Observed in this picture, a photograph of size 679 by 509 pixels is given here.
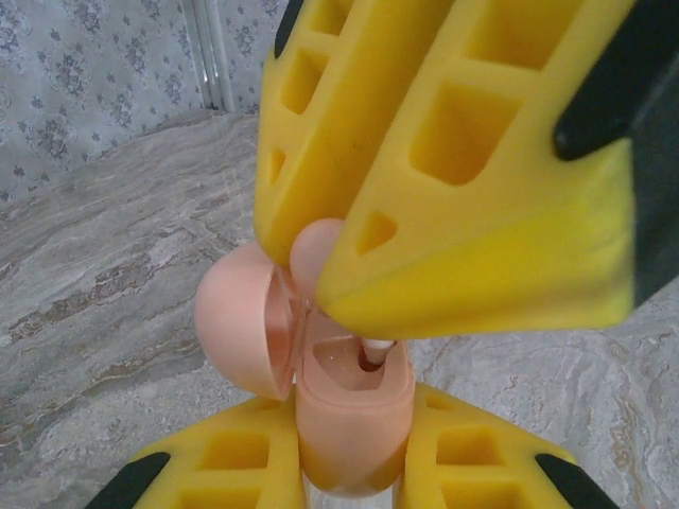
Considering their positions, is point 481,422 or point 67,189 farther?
point 67,189

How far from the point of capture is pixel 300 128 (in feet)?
0.211

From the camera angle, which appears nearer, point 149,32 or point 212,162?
point 212,162

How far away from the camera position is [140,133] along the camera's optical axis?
65.7cm

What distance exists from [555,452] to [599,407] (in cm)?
25.0

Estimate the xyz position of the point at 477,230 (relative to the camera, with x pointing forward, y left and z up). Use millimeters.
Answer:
(39, -13, 2)

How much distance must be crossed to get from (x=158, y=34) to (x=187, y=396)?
2.002 feet

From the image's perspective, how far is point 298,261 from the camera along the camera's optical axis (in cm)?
6.4

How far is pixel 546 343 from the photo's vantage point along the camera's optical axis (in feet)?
0.997

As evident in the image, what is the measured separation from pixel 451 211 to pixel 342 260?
1.6cm

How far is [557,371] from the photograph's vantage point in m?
0.284

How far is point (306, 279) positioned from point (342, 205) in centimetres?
1.5

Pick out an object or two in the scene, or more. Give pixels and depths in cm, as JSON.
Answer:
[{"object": "pinkish charging case", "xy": [353, 434], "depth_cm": 6.2}]

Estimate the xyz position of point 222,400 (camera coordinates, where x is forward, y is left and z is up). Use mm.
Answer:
(269, 80, -94)

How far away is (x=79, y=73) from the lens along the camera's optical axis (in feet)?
1.794

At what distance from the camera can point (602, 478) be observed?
0.750 feet

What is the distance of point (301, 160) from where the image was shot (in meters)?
0.063

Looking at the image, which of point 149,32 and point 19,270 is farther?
point 149,32
